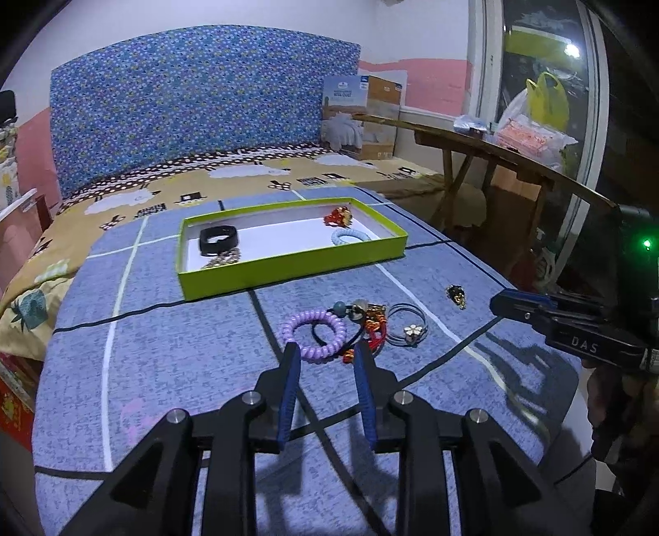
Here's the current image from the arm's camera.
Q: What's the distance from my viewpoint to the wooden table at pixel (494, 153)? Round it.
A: 0.39 m
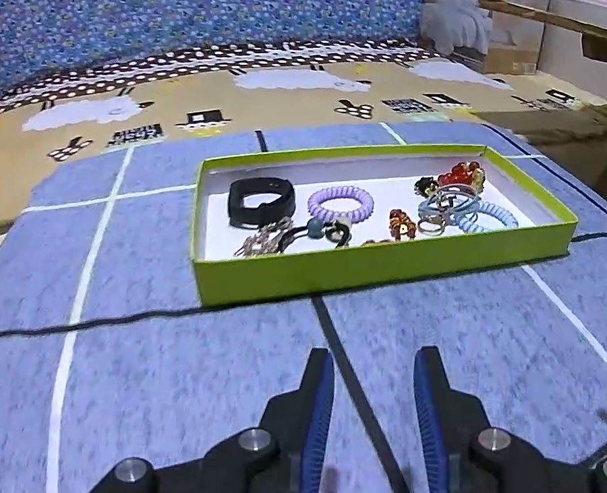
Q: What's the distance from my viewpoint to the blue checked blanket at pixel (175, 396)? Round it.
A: 0.19 m
